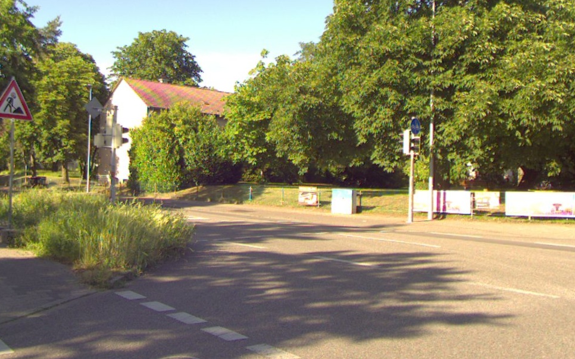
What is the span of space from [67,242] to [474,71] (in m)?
17.9

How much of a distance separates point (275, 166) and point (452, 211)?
27727 millimetres

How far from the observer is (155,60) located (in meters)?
69.4

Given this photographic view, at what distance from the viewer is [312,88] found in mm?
29820

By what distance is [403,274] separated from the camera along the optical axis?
942 centimetres

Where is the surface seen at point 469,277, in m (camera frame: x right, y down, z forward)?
(2.62, 1.39, 9.35)

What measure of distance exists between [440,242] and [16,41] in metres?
19.7

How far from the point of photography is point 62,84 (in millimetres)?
52473

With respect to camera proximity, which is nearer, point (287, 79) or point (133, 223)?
point (133, 223)

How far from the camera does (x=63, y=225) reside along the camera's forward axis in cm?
906

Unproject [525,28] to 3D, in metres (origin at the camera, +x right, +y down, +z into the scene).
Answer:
(8.25, -5.15, 22.51)

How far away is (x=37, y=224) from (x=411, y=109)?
18.1 metres

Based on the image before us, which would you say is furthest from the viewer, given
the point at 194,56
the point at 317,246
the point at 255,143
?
the point at 194,56

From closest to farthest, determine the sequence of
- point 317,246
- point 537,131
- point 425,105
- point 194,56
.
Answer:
1. point 317,246
2. point 537,131
3. point 425,105
4. point 194,56

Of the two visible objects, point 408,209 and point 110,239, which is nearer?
point 110,239

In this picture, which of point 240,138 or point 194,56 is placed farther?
point 194,56

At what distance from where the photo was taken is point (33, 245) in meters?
9.17

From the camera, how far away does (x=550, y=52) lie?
2026cm

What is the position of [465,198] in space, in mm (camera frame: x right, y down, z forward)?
(6513, 663, 23736)

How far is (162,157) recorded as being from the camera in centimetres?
3982

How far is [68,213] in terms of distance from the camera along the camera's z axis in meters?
9.85

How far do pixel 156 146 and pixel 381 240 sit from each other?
1134 inches

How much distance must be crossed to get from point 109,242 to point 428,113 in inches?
694
